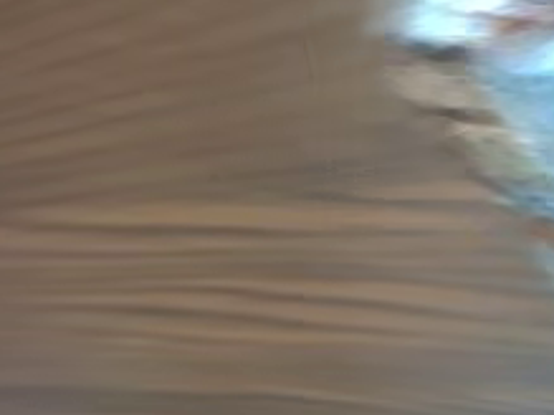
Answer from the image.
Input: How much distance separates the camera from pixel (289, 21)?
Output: 23.7 centimeters
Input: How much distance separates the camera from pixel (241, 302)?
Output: 28.1 centimeters
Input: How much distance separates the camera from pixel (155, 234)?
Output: 29.0 centimeters
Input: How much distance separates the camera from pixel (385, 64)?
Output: 22.6 centimeters
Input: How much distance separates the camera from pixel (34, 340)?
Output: 33.9 centimeters
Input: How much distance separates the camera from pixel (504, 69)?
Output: 18.0 centimeters
